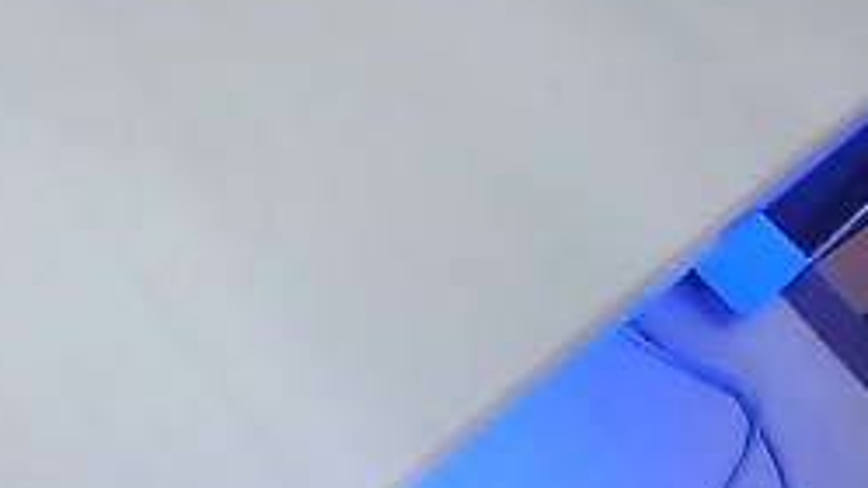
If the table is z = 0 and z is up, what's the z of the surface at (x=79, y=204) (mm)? 0 millimetres
